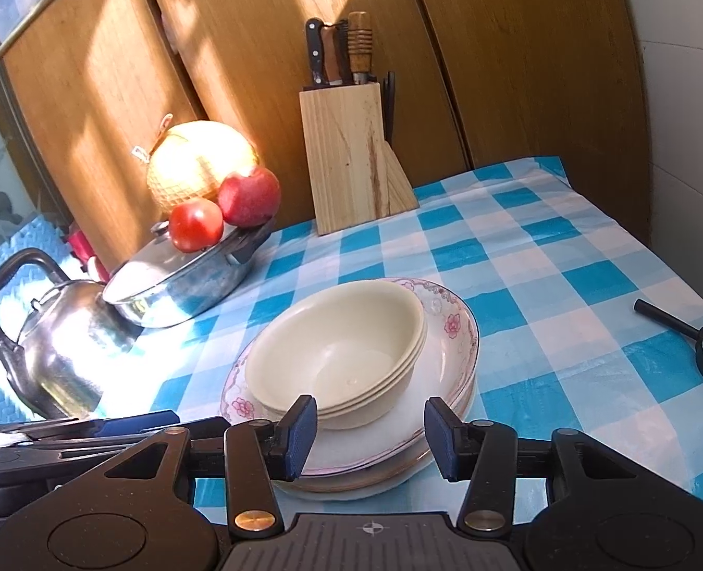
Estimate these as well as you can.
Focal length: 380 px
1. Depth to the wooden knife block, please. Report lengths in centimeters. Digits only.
53
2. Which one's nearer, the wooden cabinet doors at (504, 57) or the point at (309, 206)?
wooden cabinet doors at (504, 57)
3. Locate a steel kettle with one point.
(56, 343)
